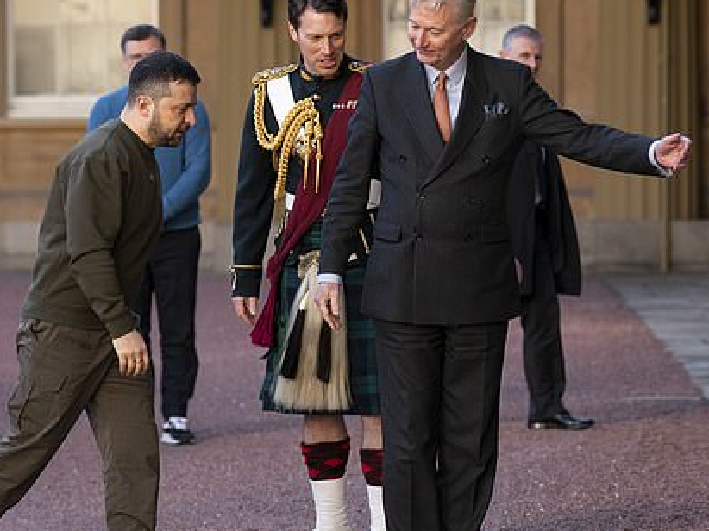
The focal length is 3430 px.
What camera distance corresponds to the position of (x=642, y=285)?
27574 mm

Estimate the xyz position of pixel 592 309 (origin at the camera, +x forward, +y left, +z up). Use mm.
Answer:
(24386, -1693, -313)

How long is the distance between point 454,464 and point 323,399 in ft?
2.12

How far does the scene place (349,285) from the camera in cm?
1029

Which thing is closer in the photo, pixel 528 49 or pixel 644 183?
pixel 528 49

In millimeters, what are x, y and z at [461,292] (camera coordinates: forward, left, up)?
(9658, -301, -75)

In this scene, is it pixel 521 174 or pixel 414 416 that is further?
pixel 521 174

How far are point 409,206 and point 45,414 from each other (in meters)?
1.19

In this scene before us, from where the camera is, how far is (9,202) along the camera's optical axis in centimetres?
3037

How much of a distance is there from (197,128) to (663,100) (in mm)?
14496

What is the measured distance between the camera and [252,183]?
34.8 ft

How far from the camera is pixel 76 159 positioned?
30.6 feet

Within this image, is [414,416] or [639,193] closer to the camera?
[414,416]

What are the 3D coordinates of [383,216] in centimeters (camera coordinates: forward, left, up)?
(984, -8, 14)

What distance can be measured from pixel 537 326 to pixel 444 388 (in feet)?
18.1

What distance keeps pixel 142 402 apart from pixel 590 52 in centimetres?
2036

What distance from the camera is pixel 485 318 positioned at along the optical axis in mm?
9710

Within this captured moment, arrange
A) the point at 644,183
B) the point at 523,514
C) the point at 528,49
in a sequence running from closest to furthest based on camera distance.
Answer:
1. the point at 523,514
2. the point at 528,49
3. the point at 644,183

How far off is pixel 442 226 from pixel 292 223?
883 mm

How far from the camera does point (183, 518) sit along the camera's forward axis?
12.1 m

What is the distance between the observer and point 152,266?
15157 mm

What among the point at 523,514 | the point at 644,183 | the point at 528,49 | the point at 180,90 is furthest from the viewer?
the point at 644,183

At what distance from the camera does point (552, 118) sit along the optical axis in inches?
383
